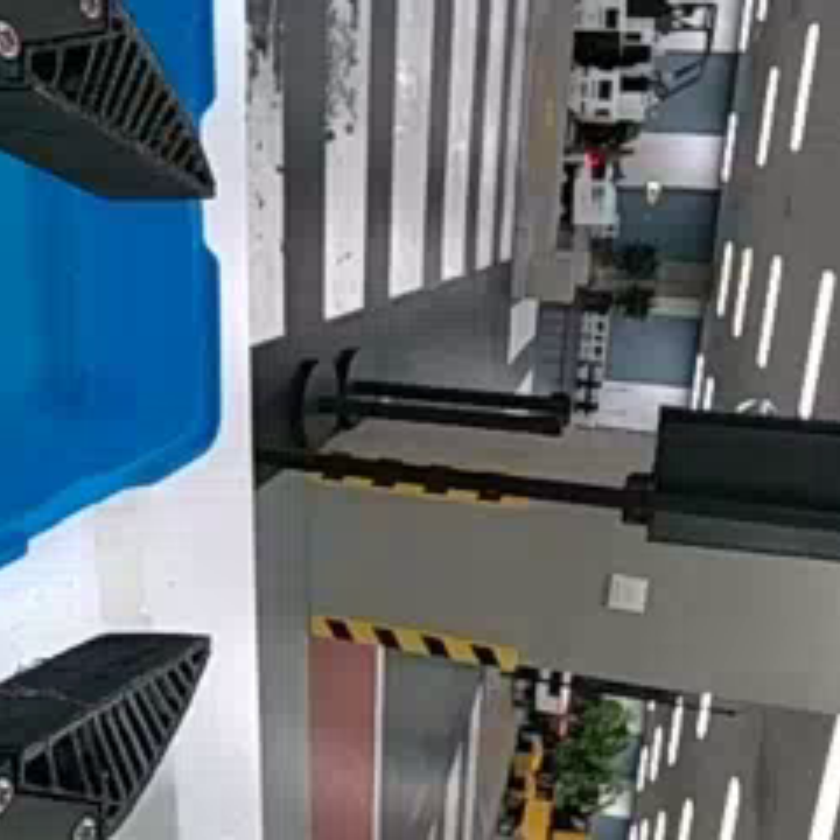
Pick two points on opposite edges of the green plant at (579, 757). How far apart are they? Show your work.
Real size: about 75.3 cm
Edge pixels: (558, 754), (614, 764)
Apparent size = sqrt((614 - 558)^2 + (764 - 754)^2) = 57 px
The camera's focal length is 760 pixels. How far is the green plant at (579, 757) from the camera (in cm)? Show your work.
Distance = focal length * real size / apparent size = 760 * 75.3 / 57 = 1004.0 cm
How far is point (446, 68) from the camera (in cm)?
387.7
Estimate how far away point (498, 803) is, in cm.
914.9
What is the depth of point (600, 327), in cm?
1179.1
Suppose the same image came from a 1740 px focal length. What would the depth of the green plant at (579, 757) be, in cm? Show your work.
Distance = focal length * real size / apparent size = 1740 * 75.3 / 57 = 2298.6 cm
